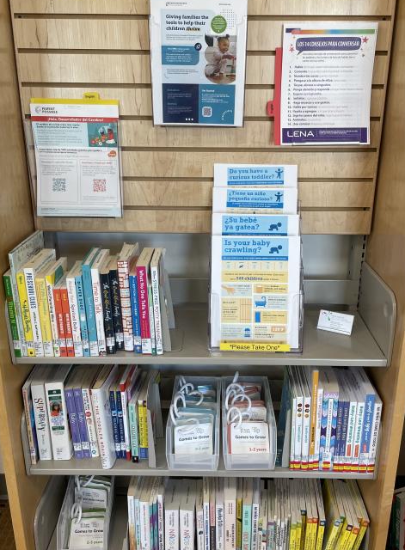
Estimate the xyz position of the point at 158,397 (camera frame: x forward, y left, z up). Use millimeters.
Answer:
(1686, 147, -410)

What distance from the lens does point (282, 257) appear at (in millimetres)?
1445

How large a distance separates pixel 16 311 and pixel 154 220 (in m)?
0.51

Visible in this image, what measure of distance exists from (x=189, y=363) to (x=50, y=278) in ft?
1.51

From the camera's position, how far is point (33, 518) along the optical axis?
5.41 ft

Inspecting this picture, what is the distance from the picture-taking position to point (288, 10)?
57.4 inches

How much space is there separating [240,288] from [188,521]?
2.61ft

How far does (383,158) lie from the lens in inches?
60.8

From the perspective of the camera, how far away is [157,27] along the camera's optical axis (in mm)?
1454

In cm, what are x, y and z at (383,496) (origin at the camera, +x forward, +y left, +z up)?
(152, -55, -67)

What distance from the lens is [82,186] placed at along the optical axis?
1594 mm

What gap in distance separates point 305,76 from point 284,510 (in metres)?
1.38

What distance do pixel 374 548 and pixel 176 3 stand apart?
69.2 inches

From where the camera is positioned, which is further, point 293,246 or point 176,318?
point 176,318

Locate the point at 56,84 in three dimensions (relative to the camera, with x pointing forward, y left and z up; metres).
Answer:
(1.54, 0.44, 0.58)

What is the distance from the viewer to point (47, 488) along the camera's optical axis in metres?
1.76

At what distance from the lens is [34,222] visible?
1.65m

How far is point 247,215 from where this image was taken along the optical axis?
57.9 inches

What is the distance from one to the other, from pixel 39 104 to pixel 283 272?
2.93ft
